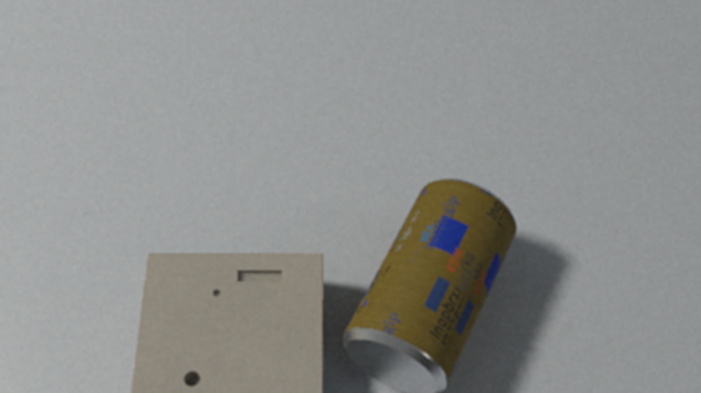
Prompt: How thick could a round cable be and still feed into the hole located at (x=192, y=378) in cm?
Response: About 0.9 centimeters.

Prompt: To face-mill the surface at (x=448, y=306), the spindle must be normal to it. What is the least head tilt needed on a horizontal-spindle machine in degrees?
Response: About 59°.

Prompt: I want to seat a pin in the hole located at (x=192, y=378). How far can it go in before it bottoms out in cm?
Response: About 0.8 centimeters.

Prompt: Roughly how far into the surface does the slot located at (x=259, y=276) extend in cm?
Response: About 0.4 centimeters.

